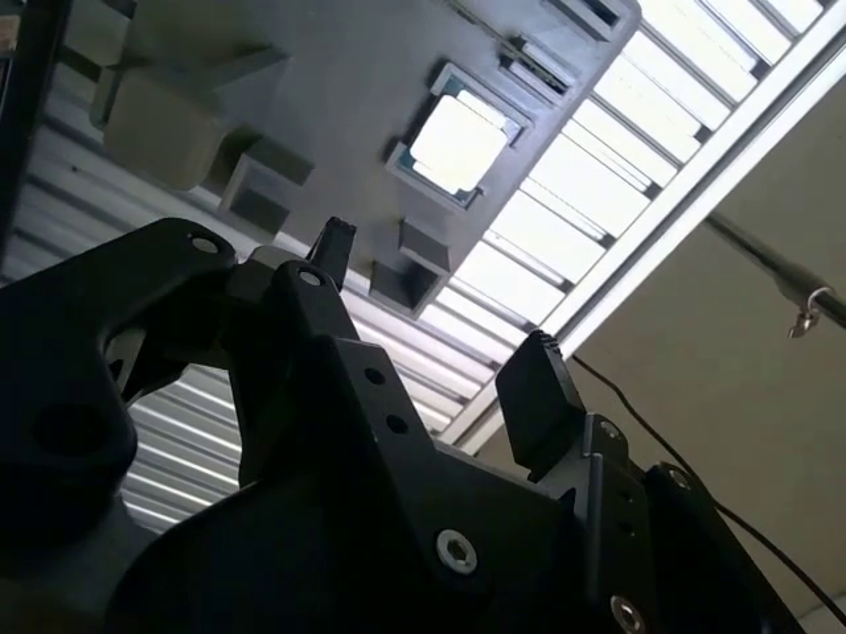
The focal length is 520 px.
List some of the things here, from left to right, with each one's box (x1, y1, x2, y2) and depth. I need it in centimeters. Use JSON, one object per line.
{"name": "white square block", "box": [104, 69, 227, 190], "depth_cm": 15.6}
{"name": "white square block", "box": [410, 95, 509, 194], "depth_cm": 28.0}

